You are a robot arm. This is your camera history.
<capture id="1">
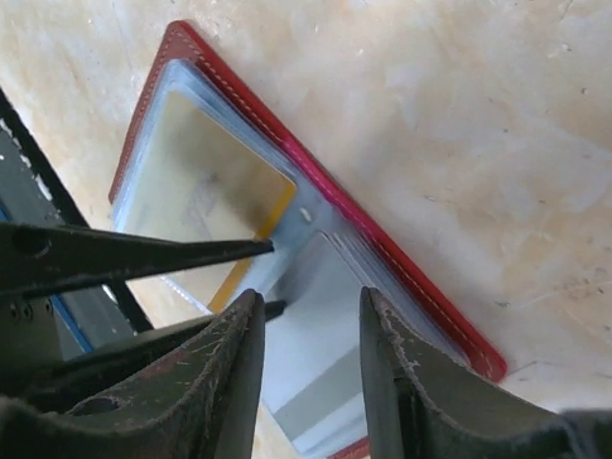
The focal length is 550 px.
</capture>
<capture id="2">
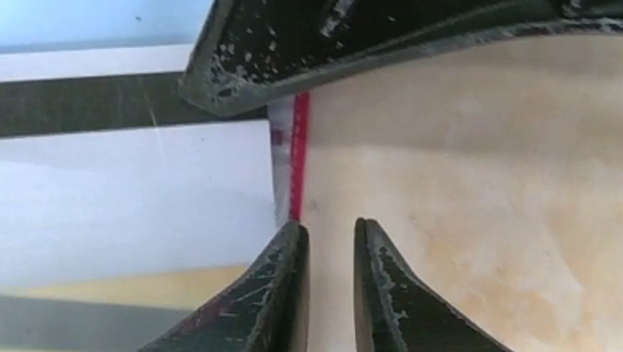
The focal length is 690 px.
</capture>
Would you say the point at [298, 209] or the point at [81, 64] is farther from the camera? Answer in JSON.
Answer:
{"value": "point at [298, 209]"}
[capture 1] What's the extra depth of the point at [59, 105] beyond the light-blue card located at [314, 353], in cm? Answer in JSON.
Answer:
{"value_cm": 6.2}
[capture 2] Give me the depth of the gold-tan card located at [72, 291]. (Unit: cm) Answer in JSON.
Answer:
{"value_cm": 18.0}
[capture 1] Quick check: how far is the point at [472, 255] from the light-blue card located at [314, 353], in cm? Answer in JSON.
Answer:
{"value_cm": 7.1}
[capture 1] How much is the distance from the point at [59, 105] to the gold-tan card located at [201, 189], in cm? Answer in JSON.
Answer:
{"value_cm": 10.0}
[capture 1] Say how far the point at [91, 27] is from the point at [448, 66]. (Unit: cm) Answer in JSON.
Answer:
{"value_cm": 15.3}
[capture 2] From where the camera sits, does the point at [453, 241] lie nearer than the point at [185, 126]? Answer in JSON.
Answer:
{"value": false}
